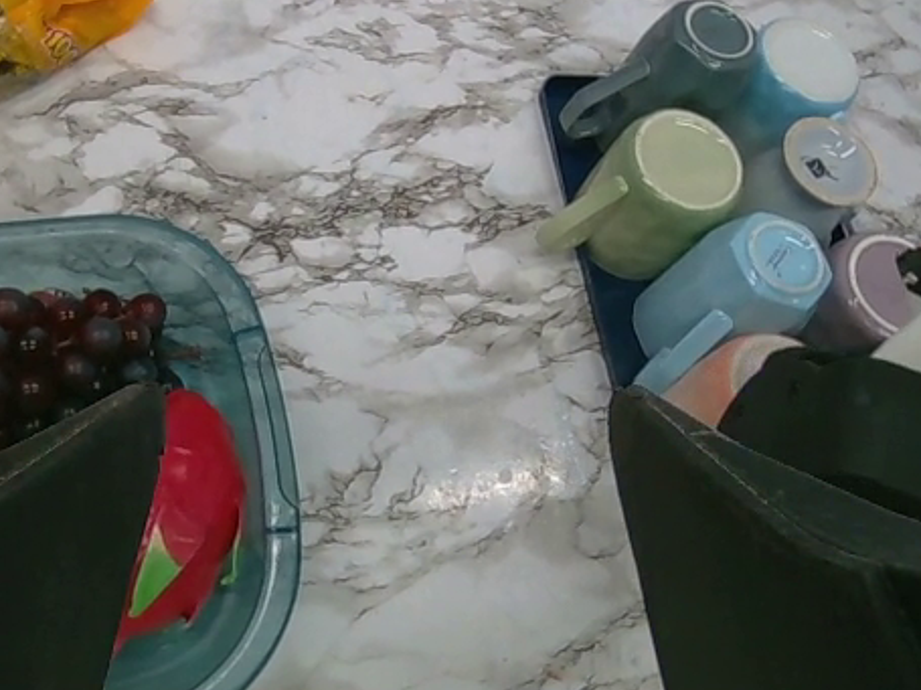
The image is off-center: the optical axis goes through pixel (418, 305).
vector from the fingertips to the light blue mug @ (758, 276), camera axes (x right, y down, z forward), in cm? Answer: [19.4, -3.5, 28.7]
